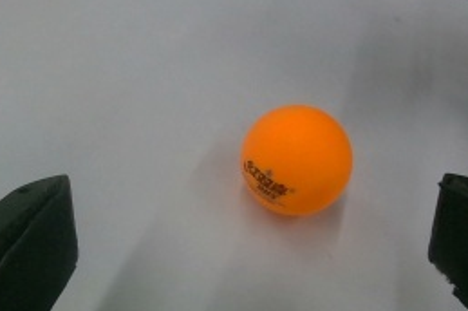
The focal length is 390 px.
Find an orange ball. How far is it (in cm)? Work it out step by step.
Location: (297, 149)
Edge pixels: (241, 160), (351, 160)
Size in the image = 351 − 241 = 110 px
Real size ≈ 3.8 cm
Distance = focal length × real size ÷ size in the image = 390 × 3.8 ÷ 110 = 13.5 cm
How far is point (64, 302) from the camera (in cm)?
12.1
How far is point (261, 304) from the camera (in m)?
0.13
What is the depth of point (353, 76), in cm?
22.5
